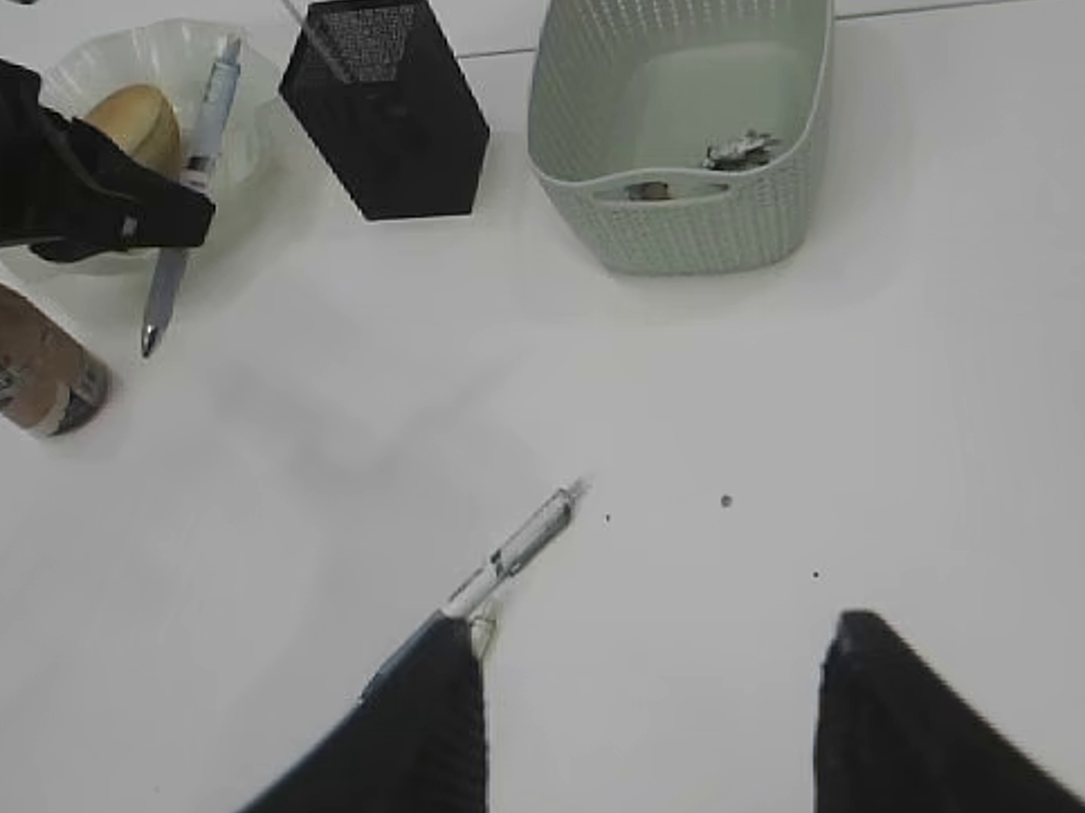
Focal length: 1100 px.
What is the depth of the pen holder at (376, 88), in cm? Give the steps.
True size ~ 9.5 cm
Edge pixels: (317, 145), (461, 73)
Apparent size = sqrt((461 - 317)**2 + (145 - 73)**2) = 161 px
Distance = focal length * true size / apparent size = 1100 * 9.5 / 161 = 64.9 cm
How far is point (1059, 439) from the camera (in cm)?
51.9
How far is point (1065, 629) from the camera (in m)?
0.475
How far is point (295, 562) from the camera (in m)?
0.581
